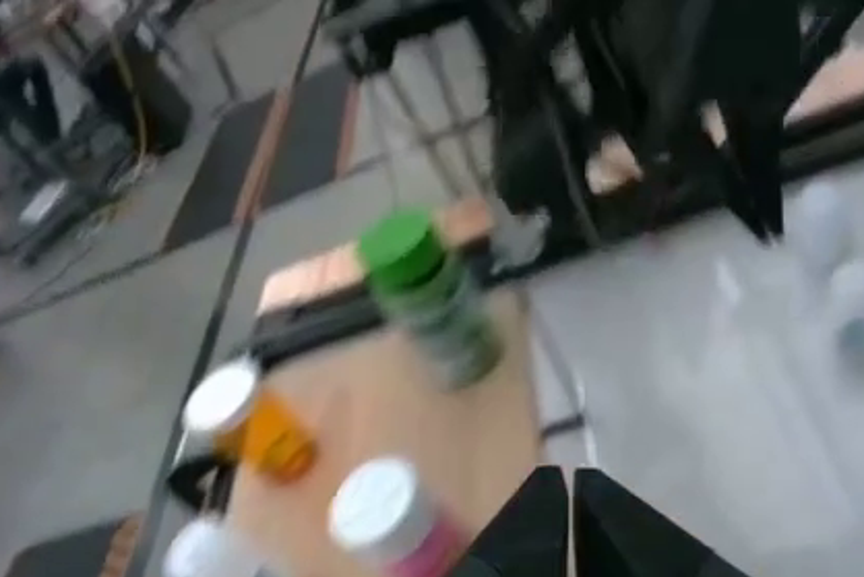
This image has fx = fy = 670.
**Question:** For the white bottle at [220, 569] to reach the location of the white cap at [381, 513], what distances along the camera's left/right, up/down and forward/back are needed? (Unit: cm)
**Answer:** Right: 8.3 cm, then up: 3.6 cm, then back: 5.1 cm.

**Question:** Is the white cap at [381, 513] narrow enough for fingers limited to a 8.1 cm opening? True or false?
**Answer:** True.

